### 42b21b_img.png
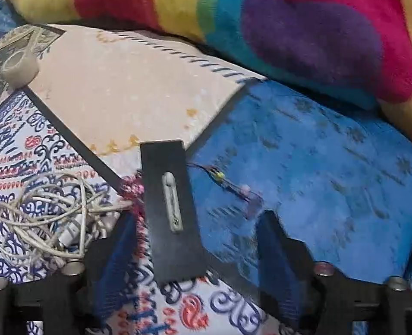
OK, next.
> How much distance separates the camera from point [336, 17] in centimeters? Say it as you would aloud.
fifteen centimetres
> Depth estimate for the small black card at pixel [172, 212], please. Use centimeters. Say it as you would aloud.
thirteen centimetres
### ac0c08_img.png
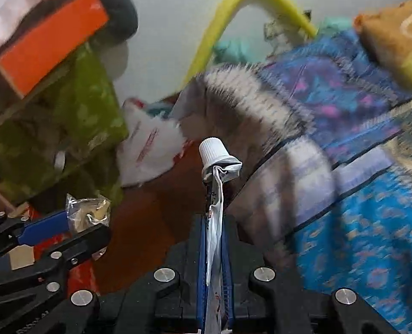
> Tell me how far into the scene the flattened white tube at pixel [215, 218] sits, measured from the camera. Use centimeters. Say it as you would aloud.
twelve centimetres
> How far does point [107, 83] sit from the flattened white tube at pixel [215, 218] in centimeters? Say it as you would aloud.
sixty-five centimetres
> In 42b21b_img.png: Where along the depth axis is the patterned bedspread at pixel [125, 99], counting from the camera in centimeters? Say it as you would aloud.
seventeen centimetres
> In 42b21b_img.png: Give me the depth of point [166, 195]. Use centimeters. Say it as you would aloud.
thirteen centimetres
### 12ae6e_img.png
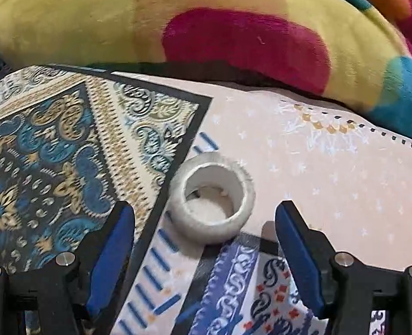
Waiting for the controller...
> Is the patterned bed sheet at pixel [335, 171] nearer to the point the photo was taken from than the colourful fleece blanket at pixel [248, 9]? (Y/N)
Y
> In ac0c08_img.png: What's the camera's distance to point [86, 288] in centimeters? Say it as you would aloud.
sixty-seven centimetres
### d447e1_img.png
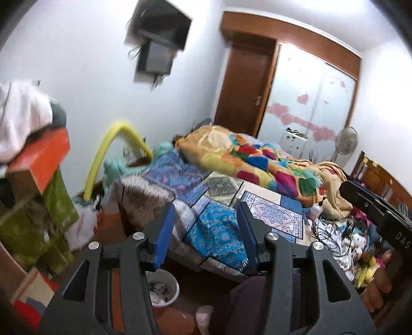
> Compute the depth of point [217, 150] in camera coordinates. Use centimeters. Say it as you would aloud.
one hundred one centimetres
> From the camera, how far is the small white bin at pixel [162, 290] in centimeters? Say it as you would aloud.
fifty-nine centimetres
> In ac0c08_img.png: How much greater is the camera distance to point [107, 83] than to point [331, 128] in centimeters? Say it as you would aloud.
twenty-eight centimetres
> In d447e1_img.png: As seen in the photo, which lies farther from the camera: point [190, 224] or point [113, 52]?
point [113, 52]
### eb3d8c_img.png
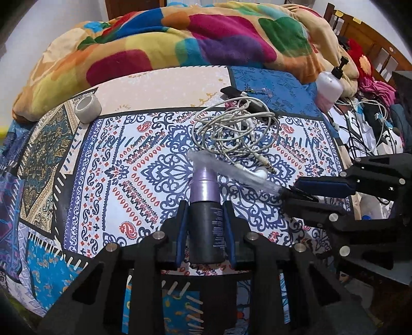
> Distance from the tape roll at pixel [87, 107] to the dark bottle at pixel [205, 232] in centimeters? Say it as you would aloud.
twenty centimetres
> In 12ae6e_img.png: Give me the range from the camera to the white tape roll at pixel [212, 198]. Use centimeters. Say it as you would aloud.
thirteen centimetres
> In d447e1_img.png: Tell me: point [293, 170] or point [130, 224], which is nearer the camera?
point [130, 224]
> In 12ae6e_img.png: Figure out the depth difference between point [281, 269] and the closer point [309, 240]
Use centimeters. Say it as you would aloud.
three centimetres
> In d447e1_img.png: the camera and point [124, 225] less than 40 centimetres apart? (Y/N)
N
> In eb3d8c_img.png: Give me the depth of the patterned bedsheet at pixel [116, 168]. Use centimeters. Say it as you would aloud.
fourteen centimetres
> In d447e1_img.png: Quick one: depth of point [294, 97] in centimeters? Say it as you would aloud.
two hundred two centimetres
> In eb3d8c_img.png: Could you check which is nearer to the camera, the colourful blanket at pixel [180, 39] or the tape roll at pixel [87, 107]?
the tape roll
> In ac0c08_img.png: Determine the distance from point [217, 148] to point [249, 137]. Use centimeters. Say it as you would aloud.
twenty-seven centimetres
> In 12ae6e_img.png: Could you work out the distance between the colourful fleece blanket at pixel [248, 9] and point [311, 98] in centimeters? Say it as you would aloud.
eight centimetres
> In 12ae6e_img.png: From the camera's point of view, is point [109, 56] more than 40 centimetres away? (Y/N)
N
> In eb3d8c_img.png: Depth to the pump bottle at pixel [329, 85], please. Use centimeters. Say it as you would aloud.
twenty-three centimetres
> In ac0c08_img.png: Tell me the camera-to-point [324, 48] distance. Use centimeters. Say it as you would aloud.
fifty-four centimetres
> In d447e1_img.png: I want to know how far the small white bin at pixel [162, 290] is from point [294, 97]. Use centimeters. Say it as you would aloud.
two hundred seventy-two centimetres
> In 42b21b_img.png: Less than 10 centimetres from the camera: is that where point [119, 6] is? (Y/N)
N
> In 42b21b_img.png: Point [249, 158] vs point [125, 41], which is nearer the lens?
point [249, 158]
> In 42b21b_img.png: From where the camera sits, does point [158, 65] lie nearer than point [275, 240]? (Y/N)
N
